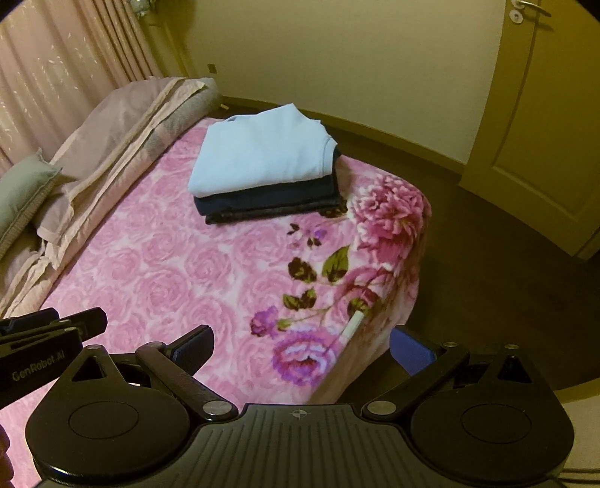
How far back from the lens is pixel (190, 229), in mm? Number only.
608
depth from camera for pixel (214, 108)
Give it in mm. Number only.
869
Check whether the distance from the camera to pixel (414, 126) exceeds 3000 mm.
no
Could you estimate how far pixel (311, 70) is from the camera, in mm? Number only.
1373
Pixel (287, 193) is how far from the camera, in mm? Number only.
516
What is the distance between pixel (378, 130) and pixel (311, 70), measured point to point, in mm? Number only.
539
